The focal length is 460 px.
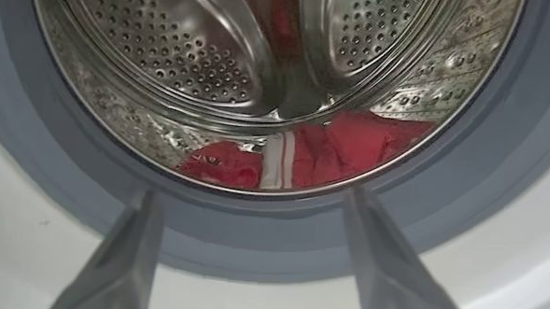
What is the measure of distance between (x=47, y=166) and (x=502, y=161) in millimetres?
266

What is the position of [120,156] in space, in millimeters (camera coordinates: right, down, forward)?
(-114, 2, 336)

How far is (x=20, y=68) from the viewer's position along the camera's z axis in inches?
9.03

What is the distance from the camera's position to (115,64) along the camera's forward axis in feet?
2.06

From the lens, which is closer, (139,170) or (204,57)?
(139,170)

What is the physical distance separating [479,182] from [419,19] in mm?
398

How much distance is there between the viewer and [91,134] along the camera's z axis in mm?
317

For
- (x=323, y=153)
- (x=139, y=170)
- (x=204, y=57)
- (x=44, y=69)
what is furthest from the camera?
(x=204, y=57)

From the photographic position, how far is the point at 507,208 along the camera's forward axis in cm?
30.0

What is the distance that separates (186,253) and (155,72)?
405 mm

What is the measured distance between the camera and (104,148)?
32.0 cm

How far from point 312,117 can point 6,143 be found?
18.76 inches

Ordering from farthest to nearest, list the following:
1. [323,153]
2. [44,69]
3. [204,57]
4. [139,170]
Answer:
[204,57]
[323,153]
[139,170]
[44,69]

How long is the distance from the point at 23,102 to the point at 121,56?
41.6cm

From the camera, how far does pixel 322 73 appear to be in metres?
0.66

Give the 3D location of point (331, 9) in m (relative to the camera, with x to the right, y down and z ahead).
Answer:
(0.074, -0.190, 0.615)

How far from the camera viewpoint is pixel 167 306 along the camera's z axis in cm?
32.4

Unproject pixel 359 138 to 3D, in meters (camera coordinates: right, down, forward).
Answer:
(0.082, -0.015, 0.452)

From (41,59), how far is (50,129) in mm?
46

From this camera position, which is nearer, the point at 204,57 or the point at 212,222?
the point at 212,222

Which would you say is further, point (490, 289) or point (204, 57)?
point (204, 57)

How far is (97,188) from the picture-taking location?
0.27m

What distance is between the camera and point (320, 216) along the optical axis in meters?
0.35
